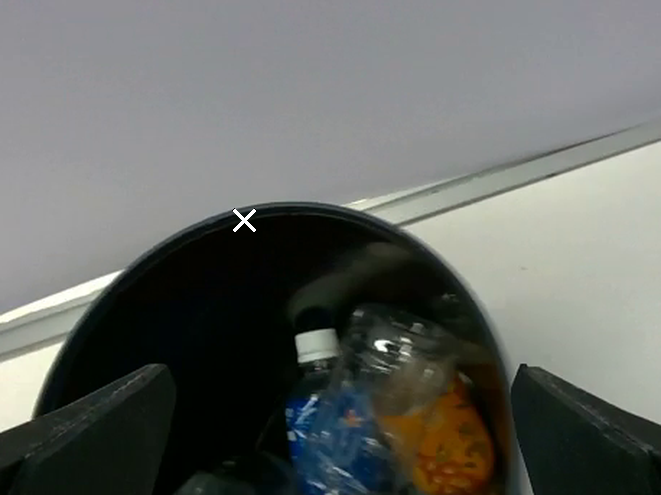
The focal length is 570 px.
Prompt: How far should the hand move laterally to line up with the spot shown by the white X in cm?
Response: 4.9 cm to the left.

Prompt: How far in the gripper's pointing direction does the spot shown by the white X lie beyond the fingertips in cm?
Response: 13.8 cm.

